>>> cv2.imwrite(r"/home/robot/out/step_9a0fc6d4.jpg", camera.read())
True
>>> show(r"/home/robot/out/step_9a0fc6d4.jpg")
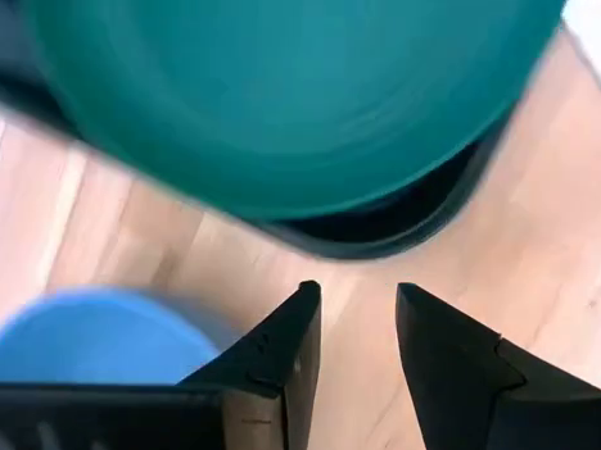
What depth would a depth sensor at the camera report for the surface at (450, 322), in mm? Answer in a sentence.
The camera is separated from the surface at (450, 322) by 79mm.
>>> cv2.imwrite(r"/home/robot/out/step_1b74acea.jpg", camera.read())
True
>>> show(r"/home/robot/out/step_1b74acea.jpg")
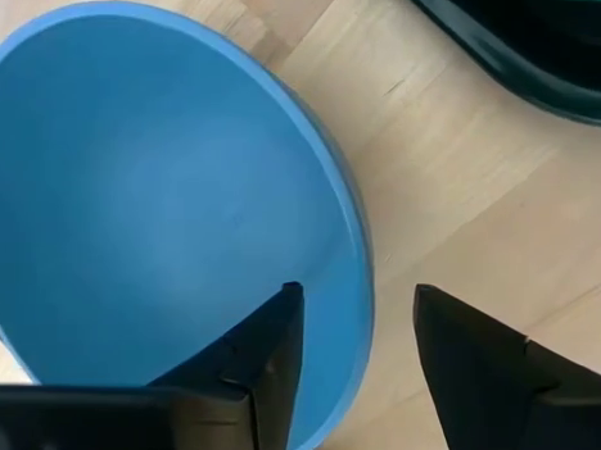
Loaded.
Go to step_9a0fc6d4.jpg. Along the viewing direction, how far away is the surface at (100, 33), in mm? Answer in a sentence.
Measured from the camera, the surface at (100, 33) is 210mm away.
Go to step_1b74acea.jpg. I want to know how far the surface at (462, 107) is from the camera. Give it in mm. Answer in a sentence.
The distance from the camera to the surface at (462, 107) comes out to 142mm.
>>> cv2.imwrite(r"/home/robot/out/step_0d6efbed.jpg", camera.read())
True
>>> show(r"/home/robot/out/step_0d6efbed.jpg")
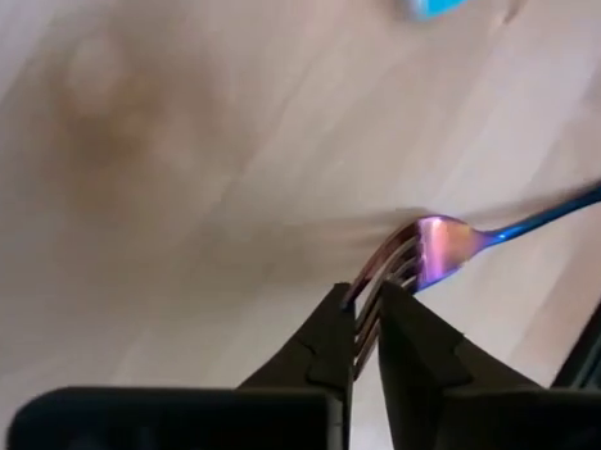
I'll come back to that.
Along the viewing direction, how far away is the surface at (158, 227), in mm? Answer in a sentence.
The depth of the surface at (158, 227) is 89mm.
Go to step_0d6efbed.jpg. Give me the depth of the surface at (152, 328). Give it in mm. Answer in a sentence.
The distance between the lens and the surface at (152, 328) is 94mm.
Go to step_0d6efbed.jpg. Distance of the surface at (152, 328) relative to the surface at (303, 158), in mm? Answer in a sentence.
The direct distance between the surface at (303, 158) and the surface at (152, 328) works out to 52mm.
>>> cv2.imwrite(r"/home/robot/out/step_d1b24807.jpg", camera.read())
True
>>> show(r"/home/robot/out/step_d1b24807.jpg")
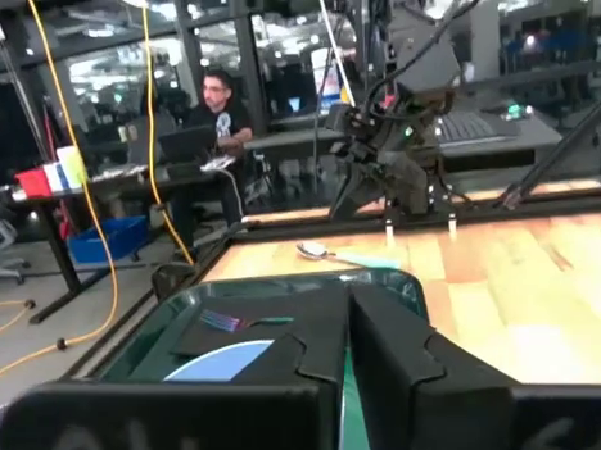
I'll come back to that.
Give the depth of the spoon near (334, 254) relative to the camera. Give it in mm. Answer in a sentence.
By my estimate, the spoon near (334, 254) is 669mm from the camera.
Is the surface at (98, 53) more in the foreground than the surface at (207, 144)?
no
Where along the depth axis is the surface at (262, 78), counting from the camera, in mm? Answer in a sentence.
The distance from the camera to the surface at (262, 78) is 1169mm.
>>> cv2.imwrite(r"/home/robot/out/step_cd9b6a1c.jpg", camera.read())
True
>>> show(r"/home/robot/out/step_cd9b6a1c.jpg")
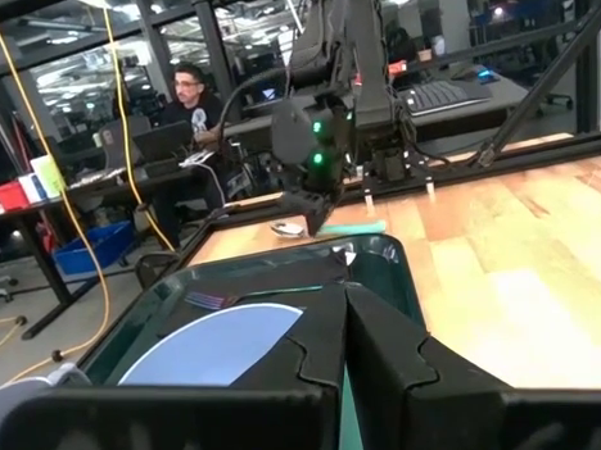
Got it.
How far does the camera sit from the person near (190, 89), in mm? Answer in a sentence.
The depth of the person near (190, 89) is 2641mm.
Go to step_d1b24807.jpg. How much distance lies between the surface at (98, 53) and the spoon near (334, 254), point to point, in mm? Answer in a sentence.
Measured in 3D, the distance from the surface at (98, 53) to the spoon near (334, 254) is 3780mm.
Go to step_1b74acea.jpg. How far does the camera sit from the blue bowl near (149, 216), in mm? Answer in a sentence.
Along the camera's viewing axis, the blue bowl near (149, 216) is 177mm out.
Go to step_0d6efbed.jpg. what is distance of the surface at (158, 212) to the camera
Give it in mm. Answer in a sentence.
From the lens, the surface at (158, 212) is about 88mm away.
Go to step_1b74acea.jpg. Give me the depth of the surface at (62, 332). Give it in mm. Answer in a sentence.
The distance from the camera to the surface at (62, 332) is 156mm.
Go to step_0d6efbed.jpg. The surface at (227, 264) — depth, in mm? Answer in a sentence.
The scene depth at the surface at (227, 264) is 97mm.
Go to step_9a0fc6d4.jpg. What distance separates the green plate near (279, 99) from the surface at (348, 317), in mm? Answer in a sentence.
From the green plate near (279, 99) to the surface at (348, 317) it is 116mm.
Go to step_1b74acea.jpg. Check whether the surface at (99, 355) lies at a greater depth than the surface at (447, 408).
yes
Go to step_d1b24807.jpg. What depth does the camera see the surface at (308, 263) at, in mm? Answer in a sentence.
Measured from the camera, the surface at (308, 263) is 668mm away.
